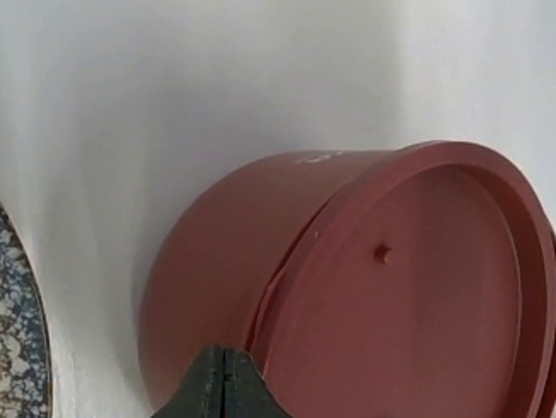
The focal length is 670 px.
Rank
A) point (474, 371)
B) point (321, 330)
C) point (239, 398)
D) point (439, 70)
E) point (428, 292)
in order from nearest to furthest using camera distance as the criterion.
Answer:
point (239, 398) < point (321, 330) < point (428, 292) < point (474, 371) < point (439, 70)

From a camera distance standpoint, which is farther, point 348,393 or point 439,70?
point 439,70

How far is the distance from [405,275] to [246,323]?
0.167 feet

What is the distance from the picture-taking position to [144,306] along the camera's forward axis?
0.248 m

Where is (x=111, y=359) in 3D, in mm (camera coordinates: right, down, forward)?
(-65, 59, 252)

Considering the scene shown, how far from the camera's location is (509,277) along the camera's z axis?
9.01 inches

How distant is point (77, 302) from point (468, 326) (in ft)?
0.456

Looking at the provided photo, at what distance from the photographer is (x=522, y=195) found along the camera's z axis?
0.208m

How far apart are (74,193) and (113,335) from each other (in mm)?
57

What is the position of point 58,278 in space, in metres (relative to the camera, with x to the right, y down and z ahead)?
(-0.080, 0.026, 0.238)

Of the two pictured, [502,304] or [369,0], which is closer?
[502,304]

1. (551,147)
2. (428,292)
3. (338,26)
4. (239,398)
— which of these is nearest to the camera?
(239,398)

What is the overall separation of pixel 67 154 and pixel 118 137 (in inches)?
0.81

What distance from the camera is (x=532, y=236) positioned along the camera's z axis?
0.220 metres

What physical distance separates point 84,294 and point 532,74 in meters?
0.268

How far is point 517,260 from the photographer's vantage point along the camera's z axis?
0.753 ft

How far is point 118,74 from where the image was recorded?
246mm

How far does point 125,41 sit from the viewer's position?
246 millimetres

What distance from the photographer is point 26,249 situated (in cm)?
23.1

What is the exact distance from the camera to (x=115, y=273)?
250 mm

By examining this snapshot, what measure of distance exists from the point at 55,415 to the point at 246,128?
0.449 feet

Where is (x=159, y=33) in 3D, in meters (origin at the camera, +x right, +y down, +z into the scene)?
(-0.045, -0.065, 0.253)

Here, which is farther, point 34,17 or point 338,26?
point 338,26
